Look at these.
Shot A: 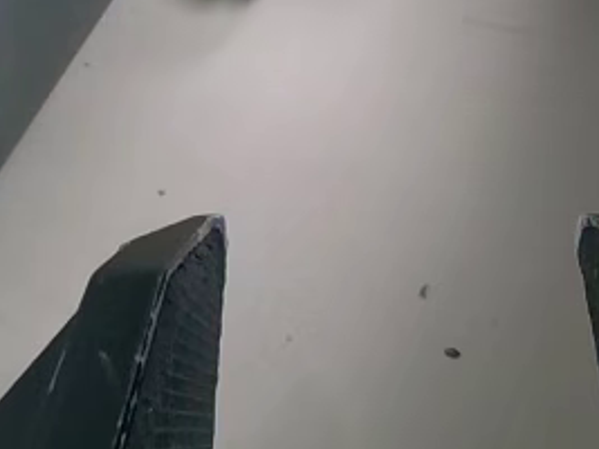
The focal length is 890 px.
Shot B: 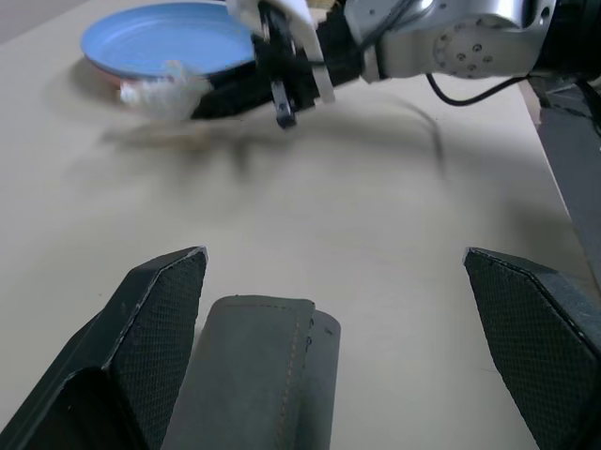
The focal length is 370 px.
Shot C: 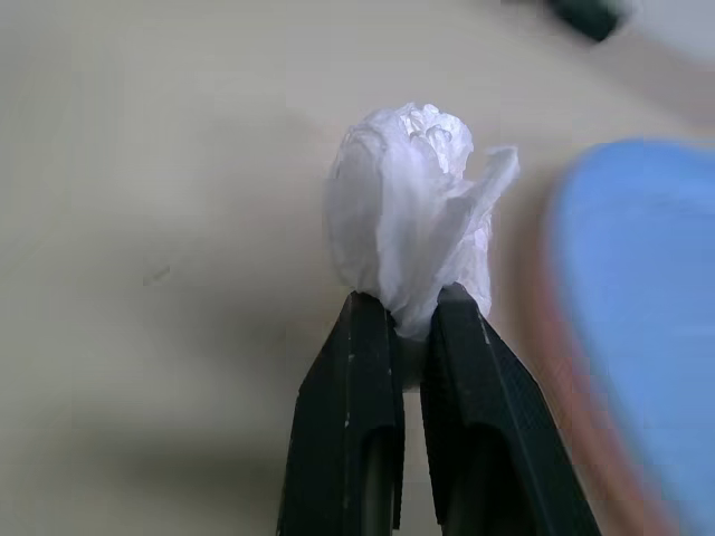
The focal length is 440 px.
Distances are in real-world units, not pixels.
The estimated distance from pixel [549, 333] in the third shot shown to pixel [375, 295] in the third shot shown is 7.3 cm.
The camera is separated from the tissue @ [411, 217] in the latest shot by 7.9 cm.
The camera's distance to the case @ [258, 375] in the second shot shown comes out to 15.0 cm.
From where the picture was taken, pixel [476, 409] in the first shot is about 15.4 cm away.
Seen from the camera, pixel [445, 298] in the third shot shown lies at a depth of 7.5 cm.
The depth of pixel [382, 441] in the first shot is 15.0 cm.
